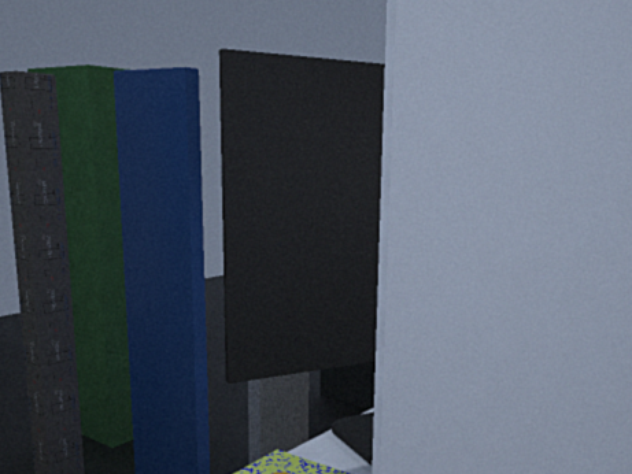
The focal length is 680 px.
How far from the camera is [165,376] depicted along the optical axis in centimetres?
235.3

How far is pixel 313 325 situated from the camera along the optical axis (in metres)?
0.73

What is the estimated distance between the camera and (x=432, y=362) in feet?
0.87

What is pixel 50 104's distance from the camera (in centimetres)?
215.1

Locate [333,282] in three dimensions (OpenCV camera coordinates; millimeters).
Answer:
(20, 50, 738)

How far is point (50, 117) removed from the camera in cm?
215.4

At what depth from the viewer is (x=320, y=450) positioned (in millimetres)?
797

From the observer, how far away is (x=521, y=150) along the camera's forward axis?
0.25 meters

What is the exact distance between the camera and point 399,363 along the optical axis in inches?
10.53

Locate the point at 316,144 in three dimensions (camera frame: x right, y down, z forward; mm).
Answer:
(1, -94, 708)

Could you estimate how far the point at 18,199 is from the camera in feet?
7.04
